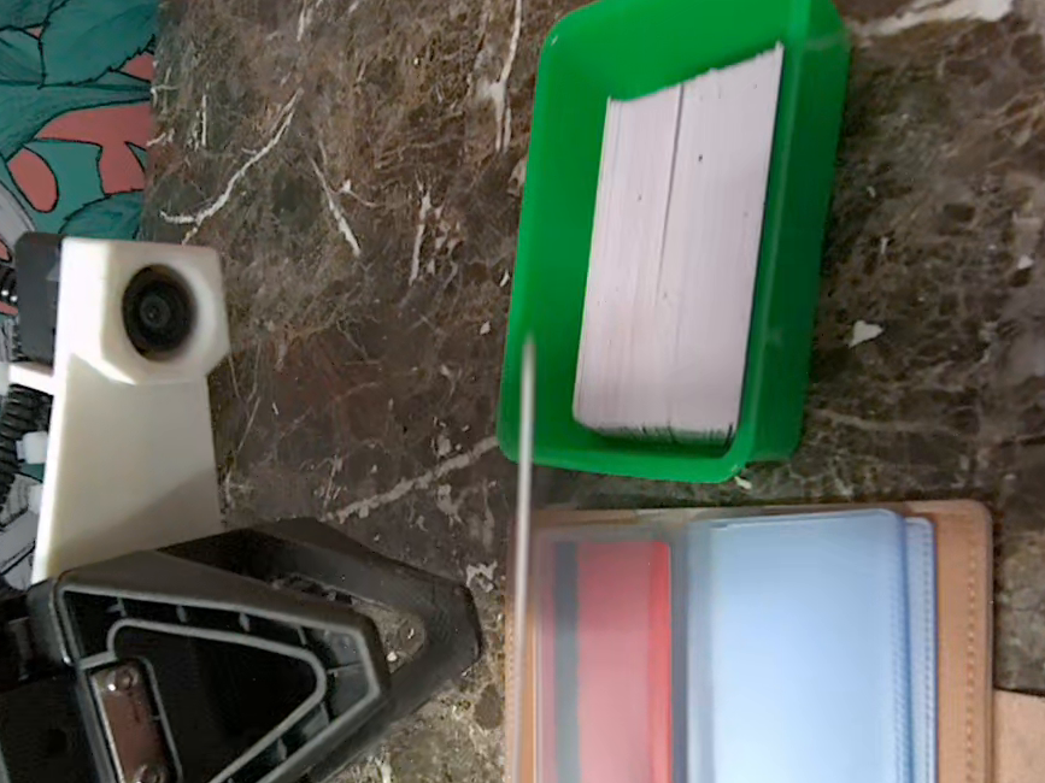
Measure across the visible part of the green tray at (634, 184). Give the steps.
Real span ~ 9.3 cm
Edges: (528, 171), (827, 208)
Span in pixels = sqrt((827 - 528)**2 + (208 - 171)**2) = 301 px
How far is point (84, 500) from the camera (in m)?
0.192
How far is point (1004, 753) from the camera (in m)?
0.188
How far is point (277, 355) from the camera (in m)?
0.485
